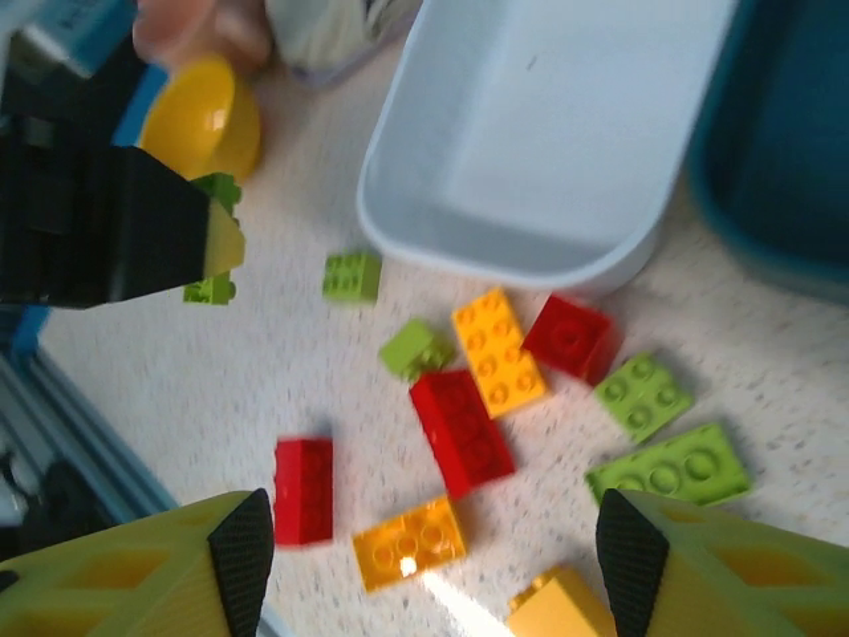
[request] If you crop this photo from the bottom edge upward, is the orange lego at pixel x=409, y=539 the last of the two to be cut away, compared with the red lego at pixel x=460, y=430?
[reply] no
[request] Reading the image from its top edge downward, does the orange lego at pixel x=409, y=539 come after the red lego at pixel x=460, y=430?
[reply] yes
